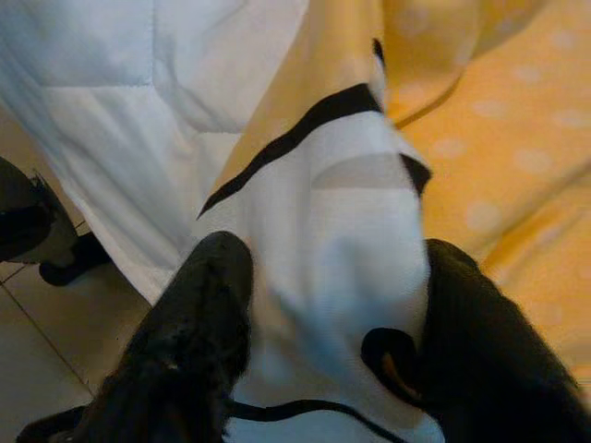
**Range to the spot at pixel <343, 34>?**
roughly 94 millimeters

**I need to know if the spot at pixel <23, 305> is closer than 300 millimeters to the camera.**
no

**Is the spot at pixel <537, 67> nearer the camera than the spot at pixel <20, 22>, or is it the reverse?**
the spot at pixel <537, 67>

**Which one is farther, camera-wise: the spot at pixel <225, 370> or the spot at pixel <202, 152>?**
the spot at pixel <202, 152>

